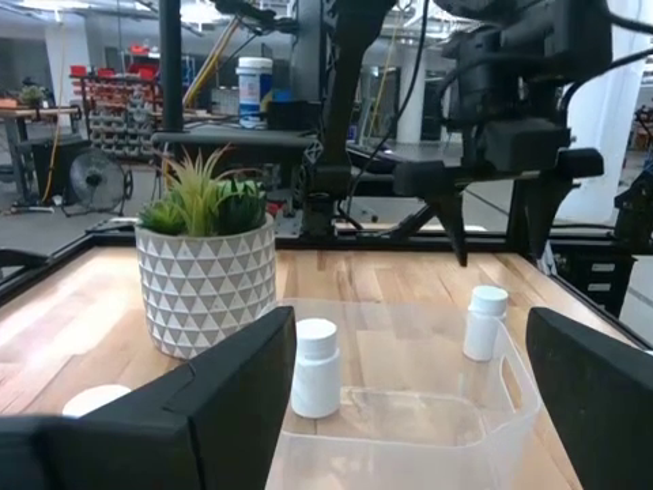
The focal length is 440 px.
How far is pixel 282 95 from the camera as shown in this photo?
4.837 ft

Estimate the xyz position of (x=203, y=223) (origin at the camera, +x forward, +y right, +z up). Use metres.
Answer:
(0.428, -0.114, 0.020)

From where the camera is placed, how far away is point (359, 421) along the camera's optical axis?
0.341 m

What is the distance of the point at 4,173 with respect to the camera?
14.053 feet

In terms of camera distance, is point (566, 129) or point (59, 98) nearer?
point (566, 129)

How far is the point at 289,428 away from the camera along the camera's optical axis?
0.338 meters

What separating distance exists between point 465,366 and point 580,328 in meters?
0.350

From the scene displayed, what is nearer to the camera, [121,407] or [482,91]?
[121,407]

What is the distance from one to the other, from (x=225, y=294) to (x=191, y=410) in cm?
38.2

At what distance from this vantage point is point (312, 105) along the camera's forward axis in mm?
1280

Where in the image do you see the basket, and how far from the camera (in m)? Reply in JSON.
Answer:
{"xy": [397, 407], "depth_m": 0.357}

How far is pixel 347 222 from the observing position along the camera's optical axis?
863mm

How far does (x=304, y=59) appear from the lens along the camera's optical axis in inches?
52.23

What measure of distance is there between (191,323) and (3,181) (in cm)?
495.1

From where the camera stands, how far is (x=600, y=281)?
978mm

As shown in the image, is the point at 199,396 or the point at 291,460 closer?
the point at 199,396

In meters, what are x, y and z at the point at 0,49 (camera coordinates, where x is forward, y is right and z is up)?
(4.282, -2.905, 1.753)

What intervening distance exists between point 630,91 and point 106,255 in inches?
146.71
